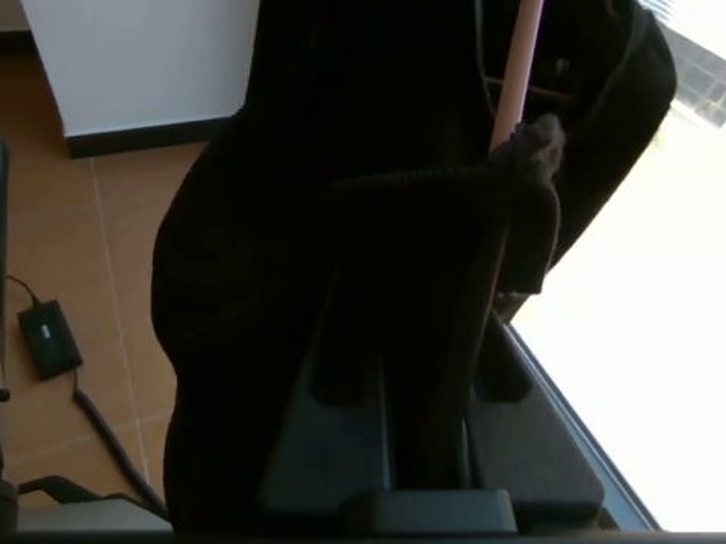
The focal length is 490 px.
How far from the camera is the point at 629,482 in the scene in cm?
120.2

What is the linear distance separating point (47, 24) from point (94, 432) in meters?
1.199

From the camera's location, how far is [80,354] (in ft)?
4.042

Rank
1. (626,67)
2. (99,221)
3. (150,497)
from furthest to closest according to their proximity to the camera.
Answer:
1. (99,221)
2. (150,497)
3. (626,67)

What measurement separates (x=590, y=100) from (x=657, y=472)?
1.113 m

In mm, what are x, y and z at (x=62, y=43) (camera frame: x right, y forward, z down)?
(-922, 1491, -705)

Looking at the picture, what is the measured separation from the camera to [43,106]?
1.861 metres

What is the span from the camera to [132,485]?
1.053 m

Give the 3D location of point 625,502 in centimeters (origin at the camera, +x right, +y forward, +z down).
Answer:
(63.5, 116.9, 55.8)

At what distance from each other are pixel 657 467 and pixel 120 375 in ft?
4.441

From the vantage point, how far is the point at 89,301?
1338 millimetres

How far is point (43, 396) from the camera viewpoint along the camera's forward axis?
1.152m

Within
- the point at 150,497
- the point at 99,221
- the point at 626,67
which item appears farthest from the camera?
the point at 99,221

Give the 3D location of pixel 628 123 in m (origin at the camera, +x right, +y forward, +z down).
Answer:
(0.255, 0.465, -0.143)

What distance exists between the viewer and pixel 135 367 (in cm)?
123.4

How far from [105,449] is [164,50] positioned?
1260mm

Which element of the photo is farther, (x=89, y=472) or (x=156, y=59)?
(x=156, y=59)

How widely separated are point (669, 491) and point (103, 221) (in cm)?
174.4

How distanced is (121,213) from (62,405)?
656 millimetres

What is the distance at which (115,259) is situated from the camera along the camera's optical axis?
144.6cm

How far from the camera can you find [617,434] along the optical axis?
1.275 meters

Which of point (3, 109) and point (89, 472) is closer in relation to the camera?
point (89, 472)

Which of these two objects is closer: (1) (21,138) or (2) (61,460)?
(2) (61,460)
